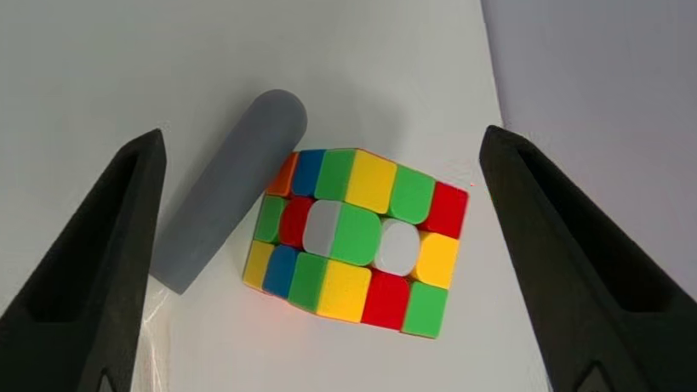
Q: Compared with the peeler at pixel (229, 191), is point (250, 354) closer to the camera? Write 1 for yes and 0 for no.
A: 0
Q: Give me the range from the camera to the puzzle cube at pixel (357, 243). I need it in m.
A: 0.186m
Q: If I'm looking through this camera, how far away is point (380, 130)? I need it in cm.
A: 26.2cm
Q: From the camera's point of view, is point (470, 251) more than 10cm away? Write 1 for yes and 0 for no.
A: 1
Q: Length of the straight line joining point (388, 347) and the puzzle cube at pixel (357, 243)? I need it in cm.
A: 10.3cm
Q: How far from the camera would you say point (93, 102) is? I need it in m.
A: 0.185m
